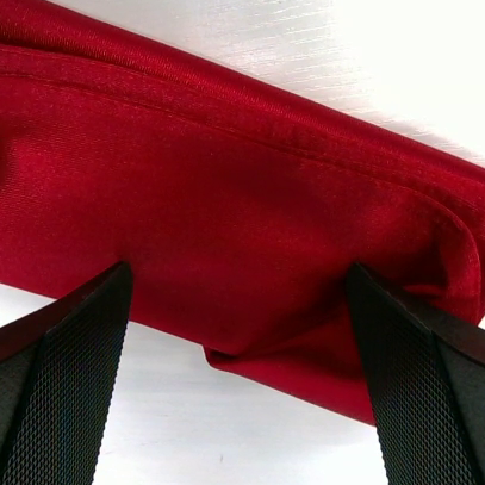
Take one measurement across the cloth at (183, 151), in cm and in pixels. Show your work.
Physical span ≈ 7.5 cm
Opposite edges: (134, 288), (215, 64)
Apparent span = √((215 − 134)² + (288 − 64)²) = 238 px
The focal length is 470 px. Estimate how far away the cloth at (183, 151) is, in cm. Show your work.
Depth = focal length × physical span ÷ apparent span = 470 × 7.5 ÷ 238 = 14.8 cm
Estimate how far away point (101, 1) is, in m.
0.130
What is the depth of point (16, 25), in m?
0.124
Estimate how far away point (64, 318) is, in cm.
9.9
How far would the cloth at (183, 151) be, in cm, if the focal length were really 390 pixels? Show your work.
Depth = focal length × physical span ÷ apparent span = 390 × 7.5 ÷ 238 = 12.3 cm
